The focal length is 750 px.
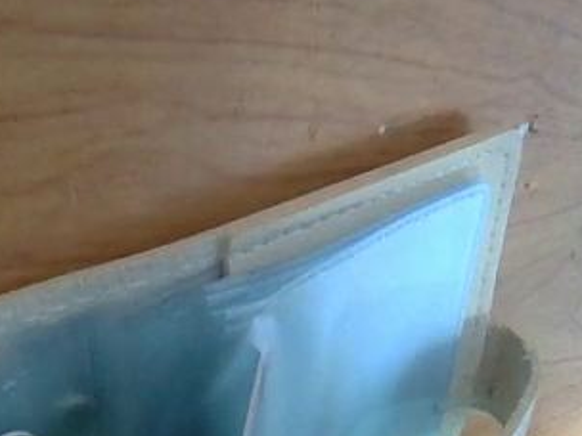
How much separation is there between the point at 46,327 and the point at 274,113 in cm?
3.6

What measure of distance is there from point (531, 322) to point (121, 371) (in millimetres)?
109

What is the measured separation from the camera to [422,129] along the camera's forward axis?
0.360 feet

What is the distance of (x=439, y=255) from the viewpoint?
0.118 meters

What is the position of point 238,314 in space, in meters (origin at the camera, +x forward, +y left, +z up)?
(0.090, 0.006, -0.012)

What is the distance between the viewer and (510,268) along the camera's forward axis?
0.146 meters

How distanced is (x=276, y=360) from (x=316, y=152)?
0.027 meters

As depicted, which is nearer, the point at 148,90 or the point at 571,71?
the point at 148,90

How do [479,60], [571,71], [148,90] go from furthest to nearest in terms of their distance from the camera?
1. [571,71]
2. [479,60]
3. [148,90]

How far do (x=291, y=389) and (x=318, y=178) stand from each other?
0.096ft

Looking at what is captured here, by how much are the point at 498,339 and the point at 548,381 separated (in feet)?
0.173

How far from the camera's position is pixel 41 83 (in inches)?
2.65

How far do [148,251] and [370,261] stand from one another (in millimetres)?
35

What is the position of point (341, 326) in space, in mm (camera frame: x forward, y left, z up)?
(106, -7, -15)

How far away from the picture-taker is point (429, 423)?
0.138m

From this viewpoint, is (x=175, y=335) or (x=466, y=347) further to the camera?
(x=466, y=347)

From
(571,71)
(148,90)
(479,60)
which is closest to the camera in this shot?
(148,90)

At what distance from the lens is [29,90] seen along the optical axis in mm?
67

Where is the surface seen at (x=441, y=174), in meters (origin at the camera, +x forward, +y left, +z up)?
(0.111, -0.022, 0.006)

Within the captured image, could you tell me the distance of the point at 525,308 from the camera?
159 millimetres

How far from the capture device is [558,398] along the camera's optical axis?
196 mm

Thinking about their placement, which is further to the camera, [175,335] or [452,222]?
[452,222]

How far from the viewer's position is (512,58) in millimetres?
119
